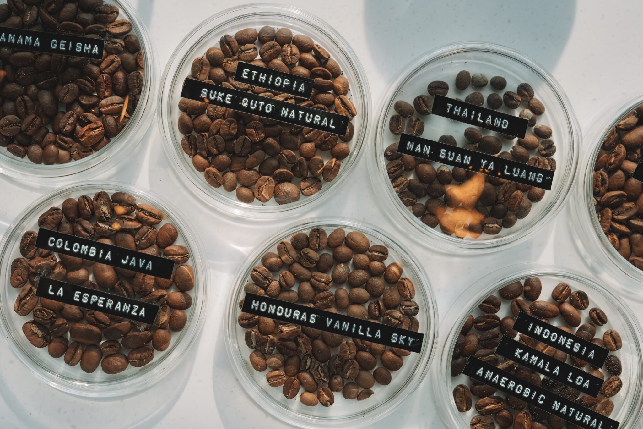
the black label tape @ (332,322) width estimate:
8 mm.
estimated width of the pile of coffee beans @ (94,325):
76 mm.
the black label tape @ (332,322) longest dimension:
77 mm.
the pile of coffee beans @ (94,325) depth:
245 mm.
gripper opening for the clear glass container @ (440,127):
91 mm.
the clear glass container @ (440,127)–the pile of coffee beans @ (94,325) distance:
175 mm.
